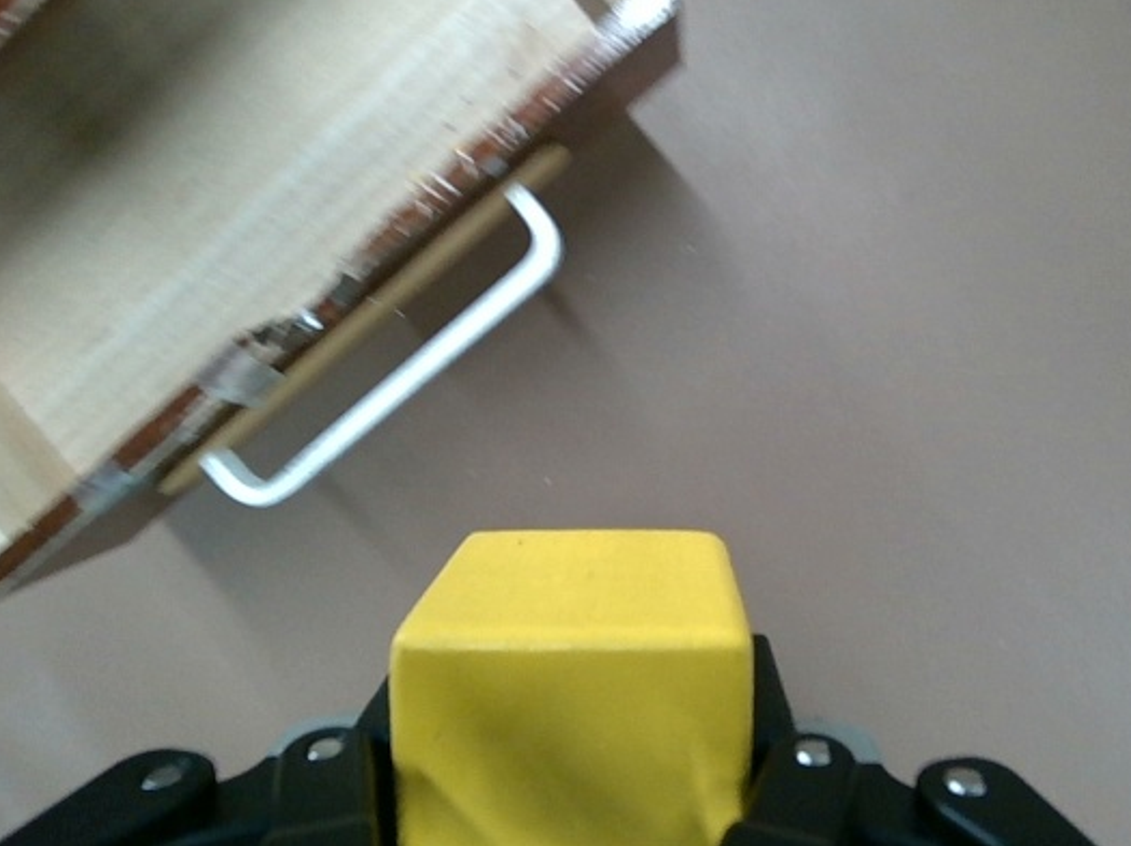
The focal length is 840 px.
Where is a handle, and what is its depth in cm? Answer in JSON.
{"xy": [255, 491], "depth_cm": 32.4}
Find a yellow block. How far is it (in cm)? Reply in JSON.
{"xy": [571, 685], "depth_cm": 10.8}
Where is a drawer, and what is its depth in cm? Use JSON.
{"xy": [328, 69], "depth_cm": 33.9}
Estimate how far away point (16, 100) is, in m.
0.337
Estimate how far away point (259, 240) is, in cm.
34.7
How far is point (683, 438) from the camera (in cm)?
46.2
